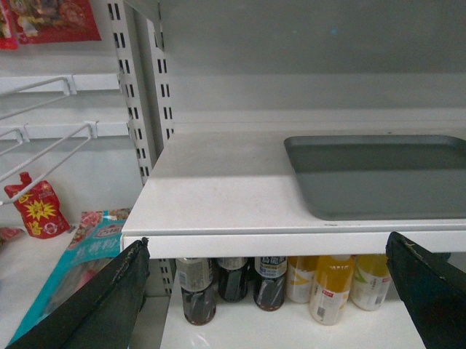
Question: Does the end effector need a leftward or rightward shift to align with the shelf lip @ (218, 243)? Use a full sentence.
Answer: With respect to the fingers, the shelf lip @ (218, 243) is located on the left.

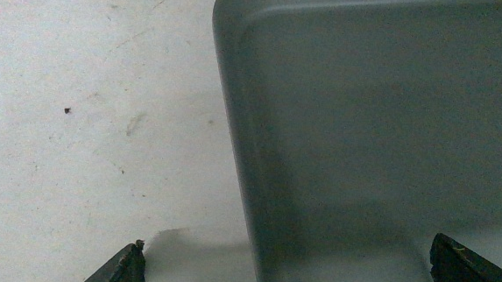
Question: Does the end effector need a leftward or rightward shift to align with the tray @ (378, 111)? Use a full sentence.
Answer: With respect to the fingers, the tray @ (378, 111) is located on the right.

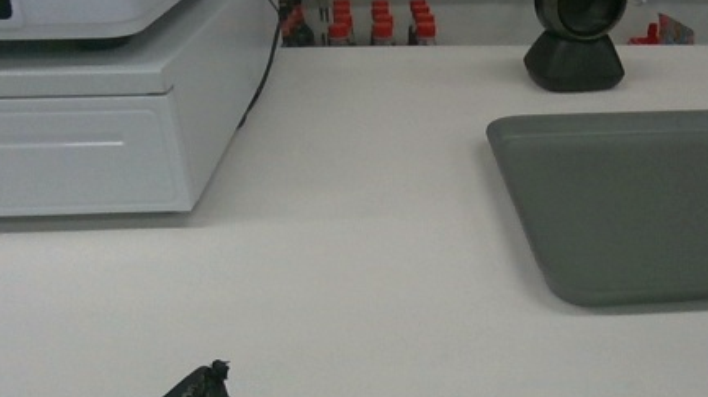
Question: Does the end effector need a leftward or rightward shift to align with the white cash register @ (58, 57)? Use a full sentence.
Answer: With respect to the fingers, the white cash register @ (58, 57) is located on the left.

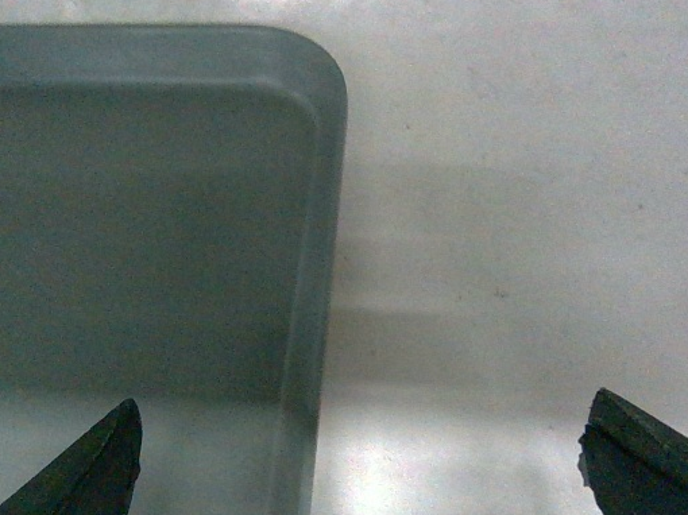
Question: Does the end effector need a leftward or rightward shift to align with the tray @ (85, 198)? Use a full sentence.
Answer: With respect to the fingers, the tray @ (85, 198) is located on the left.

